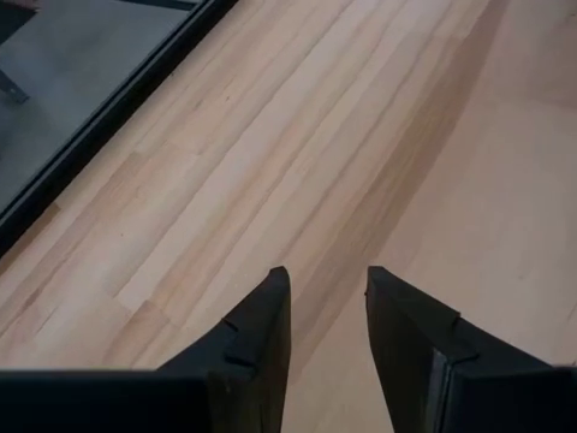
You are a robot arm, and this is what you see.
[request] quick q: the point at (x=448, y=53) farther from cam than the point at (x=111, y=99)? Yes or no?
[reply] No
